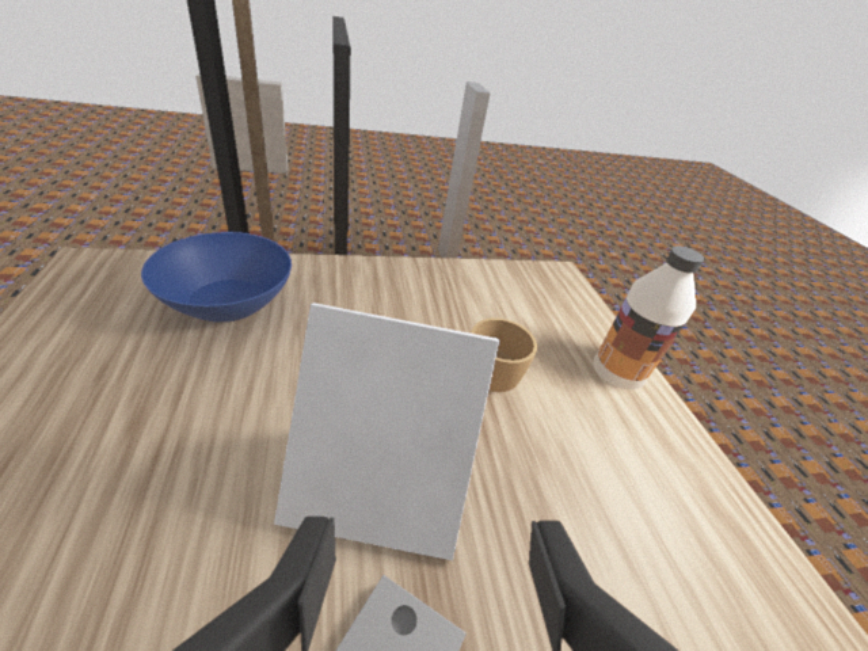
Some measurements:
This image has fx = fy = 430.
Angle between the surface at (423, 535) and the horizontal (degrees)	56
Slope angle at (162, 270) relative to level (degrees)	59
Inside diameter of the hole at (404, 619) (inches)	0.7
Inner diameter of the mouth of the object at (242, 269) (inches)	5.9
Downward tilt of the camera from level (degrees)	39
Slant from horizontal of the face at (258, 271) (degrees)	48
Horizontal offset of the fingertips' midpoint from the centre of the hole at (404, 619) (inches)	1.5
